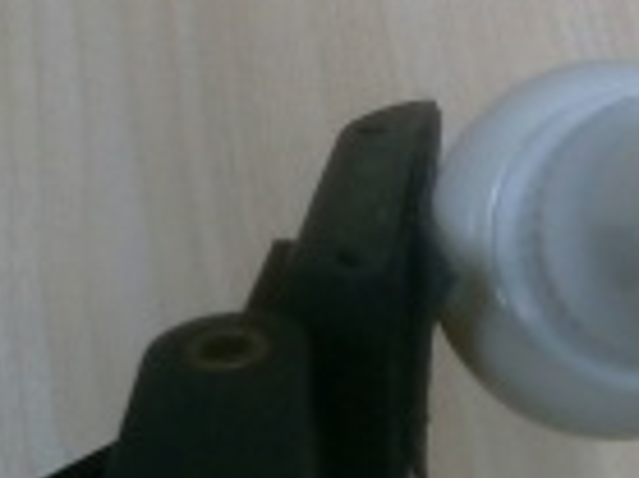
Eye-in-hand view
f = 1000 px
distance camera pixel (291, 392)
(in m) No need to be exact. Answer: 0.07m
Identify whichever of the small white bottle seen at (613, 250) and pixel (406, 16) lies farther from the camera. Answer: pixel (406, 16)
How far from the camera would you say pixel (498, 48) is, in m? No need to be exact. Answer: 0.16m
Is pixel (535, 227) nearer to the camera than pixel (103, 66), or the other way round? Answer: pixel (535, 227)
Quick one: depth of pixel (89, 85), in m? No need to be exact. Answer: 0.17m
